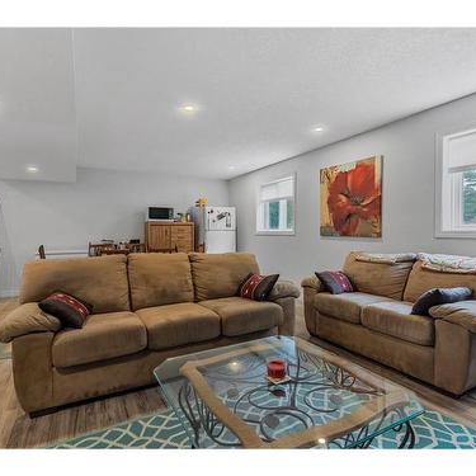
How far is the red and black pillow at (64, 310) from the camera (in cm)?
206.8
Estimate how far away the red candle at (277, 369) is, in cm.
171.3
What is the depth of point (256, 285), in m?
2.934
